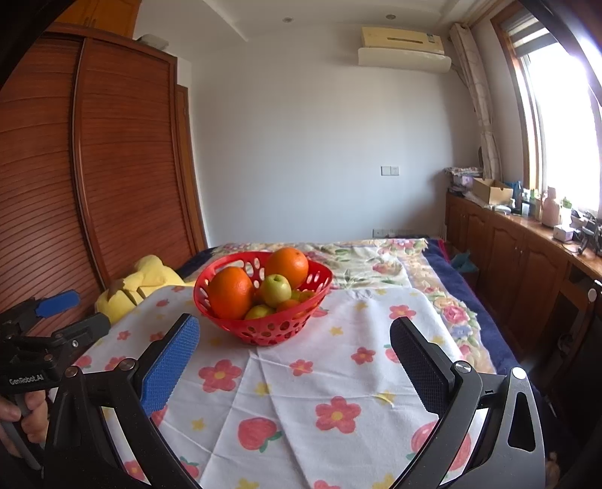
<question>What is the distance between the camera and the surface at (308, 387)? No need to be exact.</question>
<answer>0.27 metres</answer>
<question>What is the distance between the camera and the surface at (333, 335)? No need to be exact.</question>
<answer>0.36 metres</answer>
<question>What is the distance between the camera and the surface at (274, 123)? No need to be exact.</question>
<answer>1.93 metres</answer>
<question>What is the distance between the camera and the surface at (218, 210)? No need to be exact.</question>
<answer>2.35 metres</answer>
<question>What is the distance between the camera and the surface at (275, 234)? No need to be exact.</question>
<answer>2.34 metres</answer>
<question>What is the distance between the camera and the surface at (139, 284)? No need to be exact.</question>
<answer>0.69 metres</answer>
